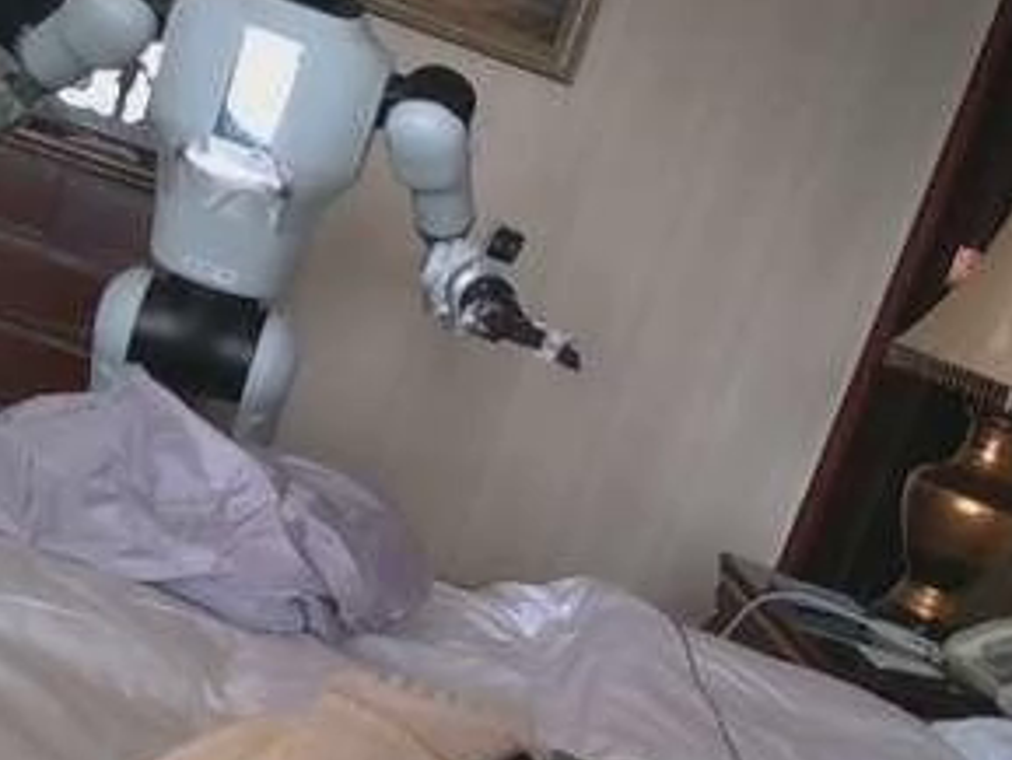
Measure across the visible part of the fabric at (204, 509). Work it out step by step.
Actual size: about 43.6 cm
Opposite edges: (1, 421), (418, 603)
Size in the image = sqrt((418 - 1)^2 + (603 - 421)^2) = 455 px
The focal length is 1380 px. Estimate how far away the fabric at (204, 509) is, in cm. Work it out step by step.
Distance = focal length * actual size / size in the image = 1380 * 43.6 / 455 = 132.2 cm
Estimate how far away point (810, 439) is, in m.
3.636
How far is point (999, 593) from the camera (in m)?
2.461
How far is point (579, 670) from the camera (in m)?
1.312
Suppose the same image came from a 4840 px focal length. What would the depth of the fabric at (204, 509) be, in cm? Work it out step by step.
Distance = focal length * actual size / size in the image = 4840 * 43.6 / 455 = 463.8 cm
